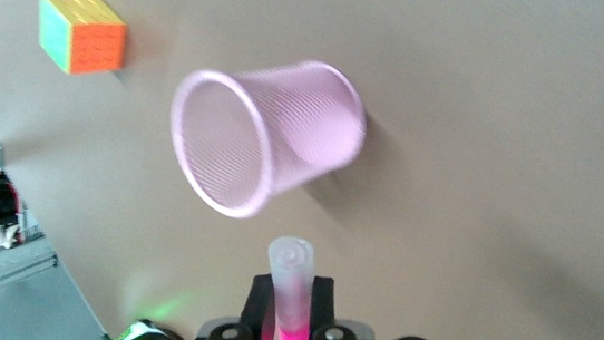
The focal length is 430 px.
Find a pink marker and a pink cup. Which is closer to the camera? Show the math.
Pink marker: at (290, 252), depth ≈ 15.1 cm
Pink cup: at (310, 104), depth ≈ 27.9 cm
Depths: 15.1 < 27.9
Closer to the camera: pink marker
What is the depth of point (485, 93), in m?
0.252
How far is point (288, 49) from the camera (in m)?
0.339
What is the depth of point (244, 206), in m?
0.267
